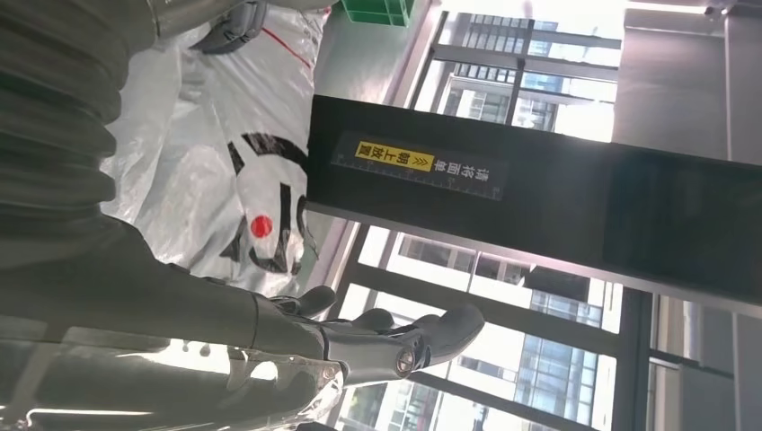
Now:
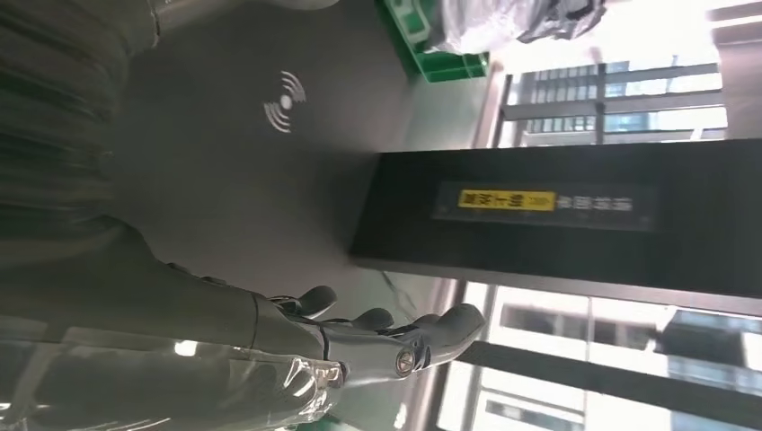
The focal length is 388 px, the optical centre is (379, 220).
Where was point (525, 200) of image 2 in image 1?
[410, 159]
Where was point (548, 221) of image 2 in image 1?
[425, 180]
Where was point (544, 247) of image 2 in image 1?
[418, 201]
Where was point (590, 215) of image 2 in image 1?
[457, 179]
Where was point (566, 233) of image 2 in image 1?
[436, 192]
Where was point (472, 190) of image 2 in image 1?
[368, 143]
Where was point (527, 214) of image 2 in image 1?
[409, 171]
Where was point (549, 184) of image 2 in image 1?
[431, 148]
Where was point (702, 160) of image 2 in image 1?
[545, 147]
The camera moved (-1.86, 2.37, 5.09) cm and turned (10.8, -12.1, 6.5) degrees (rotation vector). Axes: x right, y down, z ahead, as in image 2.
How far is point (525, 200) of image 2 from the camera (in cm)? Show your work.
In image 1: (410, 159)
Lens distortion: small
Corrected for the turn = (410, 159) rotated by (-10.8, 12.1, -6.5) degrees = (491, 224)
Parallax in x = 491 − 525 = -34 px
Pixels from centre = 491 − 379 = 112 px
Depth = (focal length × move right − pixels from centre × move ahead) ÷ parallax = (388 × (-1.86) − 112 × 5.09) ÷ (-34) = (-721.68 − 570.08) ÷ (-34) = -1291.76 ÷ (-34) = 38.0 cm
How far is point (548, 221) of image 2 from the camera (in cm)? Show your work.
In image 1: (425, 180)
Lens distortion: small
Corrected for the turn = (425, 180) rotated by (-10.8, 12.1, -6.5) degrees = (510, 243)
Parallax in x = 510 − 548 = -38 px
Pixels from centre = 510 − 379 = 131 px
Depth = (focal length × move right − pixels from centre × move ahead) ÷ parallax = (388 × (-1.86) − 131 × 5.09) ÷ (-38) = (-721.68 − 666.79) ÷ (-38) = -1388.47 ÷ (-38) = 36.5 cm
